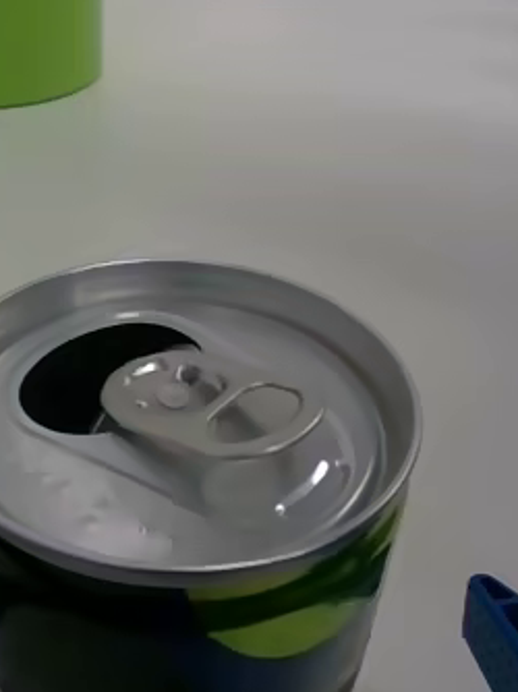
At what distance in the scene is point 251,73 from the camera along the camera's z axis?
519 millimetres

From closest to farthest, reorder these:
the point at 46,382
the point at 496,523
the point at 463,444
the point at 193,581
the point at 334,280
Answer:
the point at 193,581, the point at 46,382, the point at 496,523, the point at 463,444, the point at 334,280

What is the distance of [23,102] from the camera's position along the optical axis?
443mm

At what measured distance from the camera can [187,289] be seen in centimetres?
10.7

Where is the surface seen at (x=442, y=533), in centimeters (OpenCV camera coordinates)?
(4.7, 4.9, 21.4)

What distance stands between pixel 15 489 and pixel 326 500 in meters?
0.031

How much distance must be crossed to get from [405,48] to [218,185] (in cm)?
27.8

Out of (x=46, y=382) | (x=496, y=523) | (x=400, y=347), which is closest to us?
(x=46, y=382)

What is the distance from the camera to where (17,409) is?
0.284ft

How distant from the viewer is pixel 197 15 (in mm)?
628

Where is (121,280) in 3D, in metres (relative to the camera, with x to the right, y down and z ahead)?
(-0.018, -0.008, 0.103)

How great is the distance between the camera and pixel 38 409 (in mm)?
89

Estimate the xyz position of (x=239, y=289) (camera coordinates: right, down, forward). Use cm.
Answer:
(-0.3, -0.7, 10.8)

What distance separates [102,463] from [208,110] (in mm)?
402

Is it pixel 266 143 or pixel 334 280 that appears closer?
pixel 334 280

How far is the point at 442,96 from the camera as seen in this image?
0.508m

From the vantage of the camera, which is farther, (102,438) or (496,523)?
(496,523)

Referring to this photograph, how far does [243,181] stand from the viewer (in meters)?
0.384

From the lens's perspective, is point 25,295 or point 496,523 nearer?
point 25,295

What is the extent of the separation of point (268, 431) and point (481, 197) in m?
0.327

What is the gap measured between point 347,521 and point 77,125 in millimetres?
387

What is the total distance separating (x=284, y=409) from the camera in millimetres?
91

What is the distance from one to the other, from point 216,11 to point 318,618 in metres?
0.634
